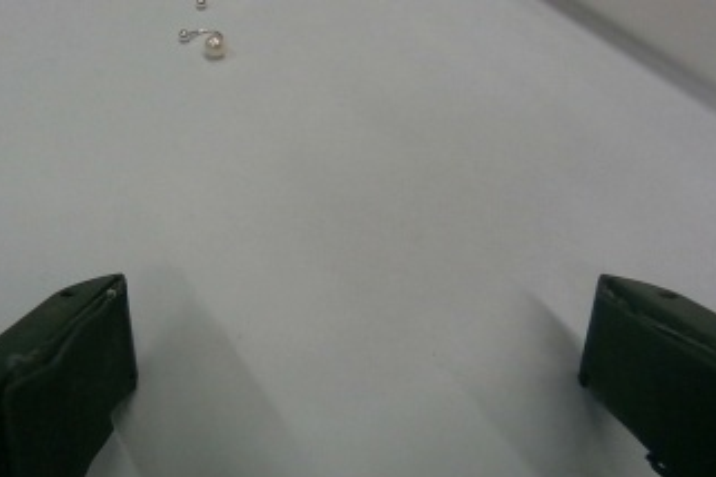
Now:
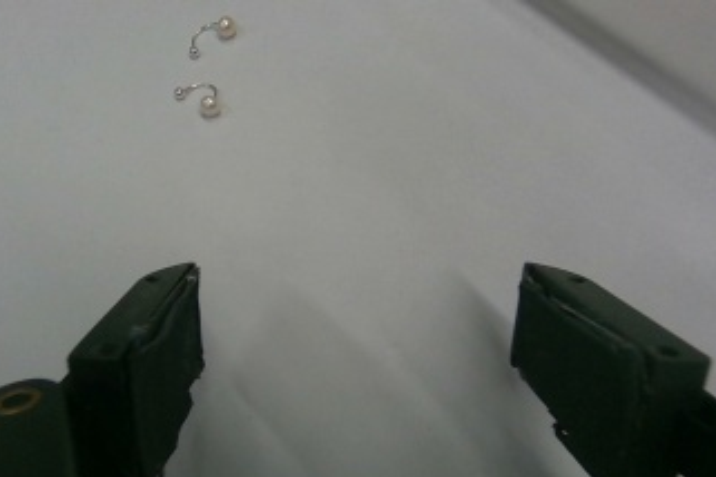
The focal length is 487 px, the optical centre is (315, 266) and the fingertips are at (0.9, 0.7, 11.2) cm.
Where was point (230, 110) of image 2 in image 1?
[235, 54]
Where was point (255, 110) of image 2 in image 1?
[260, 57]
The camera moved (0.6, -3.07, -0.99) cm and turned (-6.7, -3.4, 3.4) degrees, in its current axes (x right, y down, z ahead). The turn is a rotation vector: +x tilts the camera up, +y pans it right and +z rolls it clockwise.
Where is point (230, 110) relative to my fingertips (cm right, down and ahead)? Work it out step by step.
In image 1: (235, 54)
Lens distortion: small
Without the rotation = (235, 54) rotated by (6.7, 3.4, -3.4) degrees = (246, -11)
Disparity in y = -11 - 110 = -121 px
Pixels from centre = -11 - 266 = -277 px
Depth = (focal length * move down - pixels from centre * move ahead) / disparity = (487 * (-3.07) - (-277) * (-0.99)) / (-121) = (-1495.09 - 274.23) / (-121) = -1769.32 / (-121) = 14.6 cm
Right of the camera = (x - centre x) * depth / focal length = (230 - 315) * 14.6 / 487 = -2.5 cm
Down from the camera = (y - centre y) * depth / focal length = (110 - 266) * 14.6 / 487 = -4.7 cm
From the fingertips = (right, down, depth) - fingertips = (-2.5, -4.7, 14.6) - (0.9, 0.7, 11.2) = (-3.4, -5.4, 3.4) cm
If I closed now, would that point be between the fingertips? no
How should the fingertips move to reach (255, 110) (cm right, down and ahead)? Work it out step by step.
In image 1: (260, 57)
Lens distortion: small
Without the rotation = (260, 57) rotated by (6.7, 3.4, -3.4) degrees = (272, -10)
Disparity in y = -10 - 110 = -120 px
Pixels from centre = -10 - 266 = -276 px
Depth = (focal length * move down - pixels from centre * move ahead) / disparity = (487 * (-3.07) - (-276) * (-0.99)) / (-120) = (-1495.09 - 273.24) / (-120) = -1768.33 / (-120) = 14.7 cm
Right of the camera = (x - centre x) * depth / focal length = (255 - 315) * 14.7 / 487 = -1.8 cm
Down from the camera = (y - centre y) * depth / focal length = (110 - 266) * 14.7 / 487 = -4.7 cm
From the fingertips = (right, down, depth) - fingertips = (-1.8, -4.7, 14.7) - (0.9, 0.7, 11.2) = (-2.7, -5.4, 3.5) cm
If I closed now, would that point be between the fingertips? no
